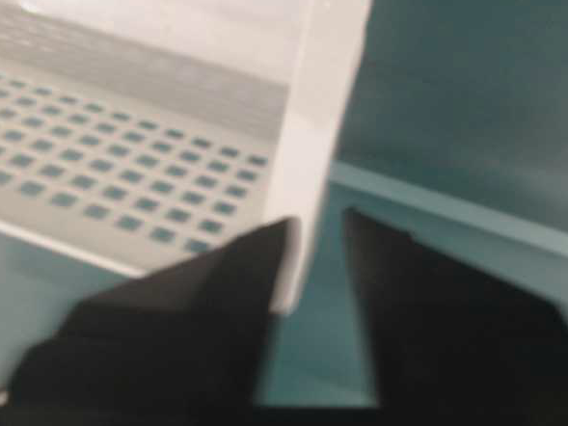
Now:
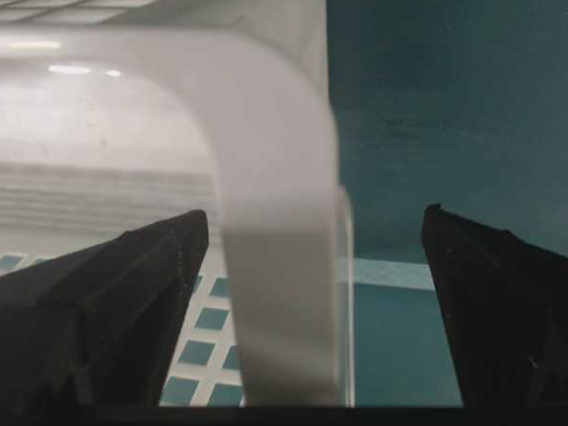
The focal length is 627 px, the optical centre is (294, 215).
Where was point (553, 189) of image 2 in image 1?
[454, 136]
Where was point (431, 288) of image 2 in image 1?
[361, 192]
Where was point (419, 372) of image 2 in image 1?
[338, 258]
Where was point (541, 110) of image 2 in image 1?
[458, 81]
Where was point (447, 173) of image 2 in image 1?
[391, 110]
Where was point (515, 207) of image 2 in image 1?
[428, 144]
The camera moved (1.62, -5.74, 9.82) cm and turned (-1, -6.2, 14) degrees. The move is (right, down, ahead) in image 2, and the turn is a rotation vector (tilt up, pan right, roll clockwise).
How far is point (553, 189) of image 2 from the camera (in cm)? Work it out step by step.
Same point in image 1: (454, 136)
Lens distortion: small
Without the rotation = (454, 136) rotated by (1, 6.2, -14) degrees = (502, 76)
Parallax in y = 76 - 189 = -113 px
Pixels from centre = 76 - 215 = -139 px
Depth = (focal length · move down - pixels from centre · move ahead) / parallax = (627 · (-5.74) - (-139) · 9.82) / (-113) = (-3598.98 - (-1364.98)) / (-113) = -2234 / (-113) = 19.8 cm
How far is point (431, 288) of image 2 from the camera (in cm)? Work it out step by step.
Same point in image 1: (361, 192)
Lens distortion: small
Without the rotation = (361, 192) rotated by (1, 6.2, -14) degrees = (421, 156)
Parallax in y = 156 - 288 = -132 px
Pixels from centre = 156 - 215 = -59 px
Depth = (focal length · move down - pixels from centre · move ahead) / parallax = (627 · (-5.74) - (-59) · 9.82) / (-132) = (-3598.98 - (-579.38)) / (-132) = -3019.6 / (-132) = 22.9 cm
